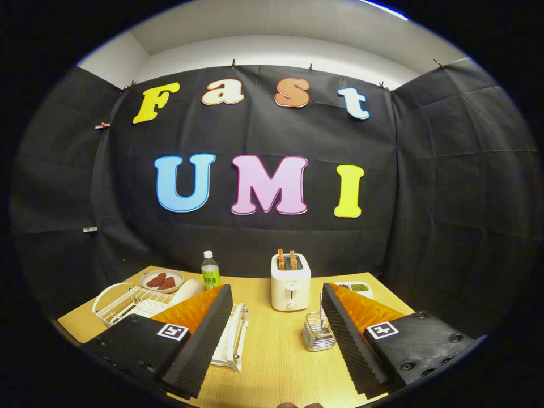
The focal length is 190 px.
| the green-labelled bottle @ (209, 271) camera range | 0.558 m |
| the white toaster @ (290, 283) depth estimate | 0.489 m |
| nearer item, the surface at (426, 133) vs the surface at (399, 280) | the surface at (426, 133) |
